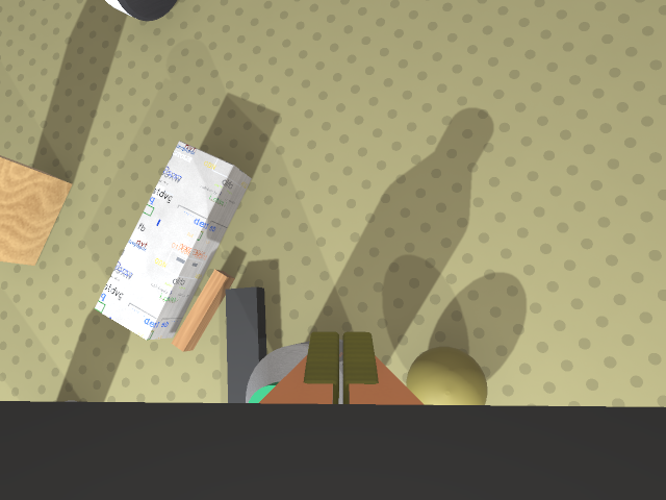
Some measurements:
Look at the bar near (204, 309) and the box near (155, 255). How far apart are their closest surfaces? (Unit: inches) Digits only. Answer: 0.4
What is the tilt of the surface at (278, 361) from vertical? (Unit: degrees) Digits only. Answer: 36
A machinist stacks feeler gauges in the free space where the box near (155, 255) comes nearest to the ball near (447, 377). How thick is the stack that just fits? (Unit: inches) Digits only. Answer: 7.7
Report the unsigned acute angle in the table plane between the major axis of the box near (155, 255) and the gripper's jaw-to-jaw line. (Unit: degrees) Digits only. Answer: 64
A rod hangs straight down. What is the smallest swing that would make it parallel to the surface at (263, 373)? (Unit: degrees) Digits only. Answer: 36
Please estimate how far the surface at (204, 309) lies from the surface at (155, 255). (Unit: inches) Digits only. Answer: 2.4
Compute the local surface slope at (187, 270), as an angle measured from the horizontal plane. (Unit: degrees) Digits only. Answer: 89
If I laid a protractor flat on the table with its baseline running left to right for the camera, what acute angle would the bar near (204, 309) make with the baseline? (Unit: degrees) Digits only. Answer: 59
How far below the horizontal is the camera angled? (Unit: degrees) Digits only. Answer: 76
